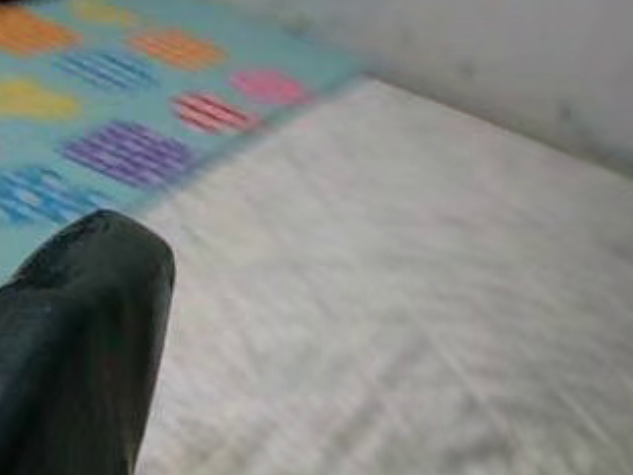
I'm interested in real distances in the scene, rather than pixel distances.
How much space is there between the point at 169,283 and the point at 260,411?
596 mm

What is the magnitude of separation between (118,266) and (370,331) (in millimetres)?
734

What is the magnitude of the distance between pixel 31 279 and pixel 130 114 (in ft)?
3.435

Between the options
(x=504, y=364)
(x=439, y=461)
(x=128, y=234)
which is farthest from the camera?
(x=504, y=364)

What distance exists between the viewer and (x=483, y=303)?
35.49 inches

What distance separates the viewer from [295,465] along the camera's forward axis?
636mm

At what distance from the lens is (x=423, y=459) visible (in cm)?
67.2

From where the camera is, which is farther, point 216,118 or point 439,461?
point 216,118

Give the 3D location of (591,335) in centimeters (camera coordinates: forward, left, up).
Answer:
(89.5, -30.4, -10.9)

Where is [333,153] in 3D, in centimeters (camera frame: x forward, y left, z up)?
(114.9, -2.5, 11.6)

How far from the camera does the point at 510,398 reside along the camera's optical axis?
767 millimetres

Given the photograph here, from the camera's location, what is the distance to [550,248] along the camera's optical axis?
1.051m

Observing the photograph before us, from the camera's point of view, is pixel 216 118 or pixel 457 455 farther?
pixel 216 118

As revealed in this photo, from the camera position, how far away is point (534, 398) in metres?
0.775

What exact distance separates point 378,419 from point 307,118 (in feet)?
2.053

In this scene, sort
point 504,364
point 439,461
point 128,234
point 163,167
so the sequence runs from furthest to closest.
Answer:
point 163,167, point 504,364, point 439,461, point 128,234

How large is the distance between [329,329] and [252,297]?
8.3cm

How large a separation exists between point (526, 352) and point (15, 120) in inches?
25.63

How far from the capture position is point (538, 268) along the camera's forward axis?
99.5 cm

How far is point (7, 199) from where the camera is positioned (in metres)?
0.869

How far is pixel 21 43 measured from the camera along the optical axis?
1193 millimetres

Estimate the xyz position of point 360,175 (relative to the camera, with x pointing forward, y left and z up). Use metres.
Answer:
(1.104, -0.059, 0.082)
